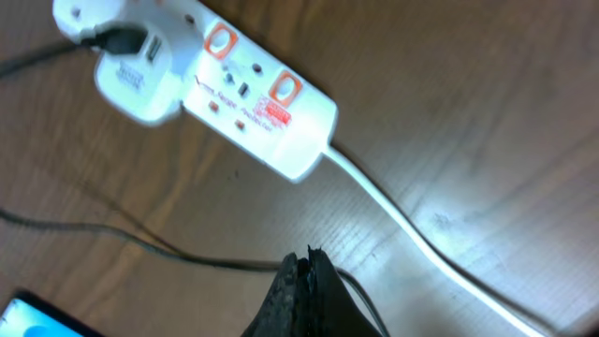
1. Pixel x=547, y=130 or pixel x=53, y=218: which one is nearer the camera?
Going with pixel x=547, y=130.
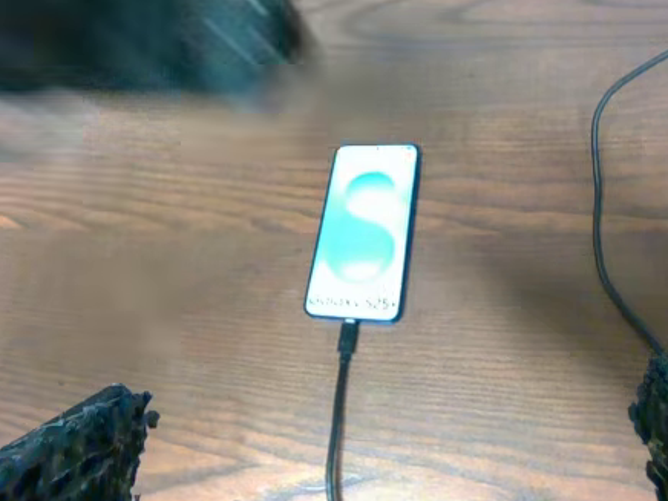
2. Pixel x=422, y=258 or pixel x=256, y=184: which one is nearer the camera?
Going with pixel x=422, y=258.
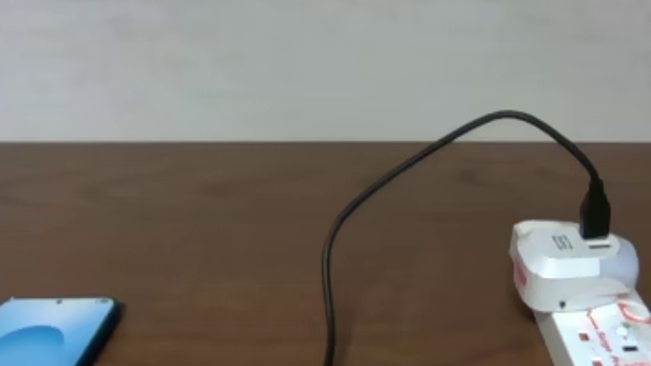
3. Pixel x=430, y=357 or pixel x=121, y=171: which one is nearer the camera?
Going with pixel x=430, y=357.
